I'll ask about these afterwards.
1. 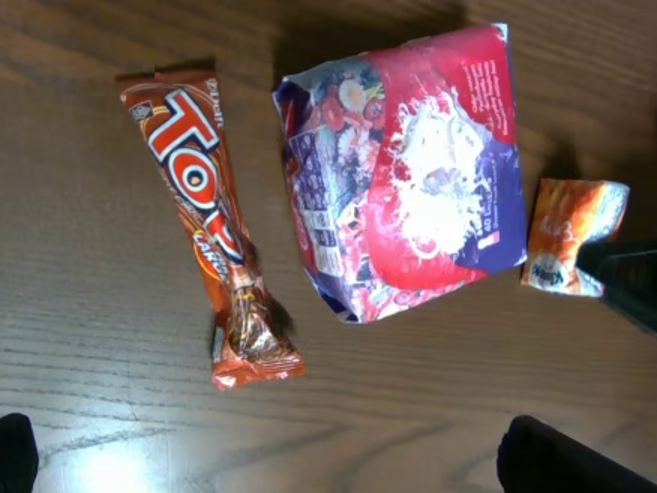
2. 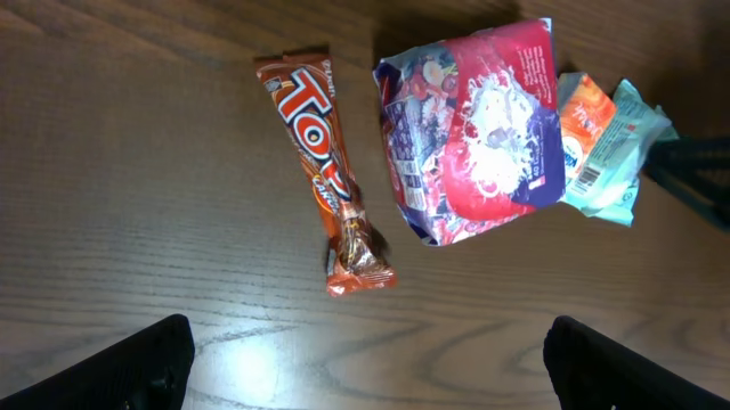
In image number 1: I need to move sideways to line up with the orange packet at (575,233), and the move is 7.8 in to the right.
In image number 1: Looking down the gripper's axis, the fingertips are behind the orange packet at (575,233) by 8.7 in.
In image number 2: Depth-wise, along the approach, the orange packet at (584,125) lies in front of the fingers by 8.9 in.
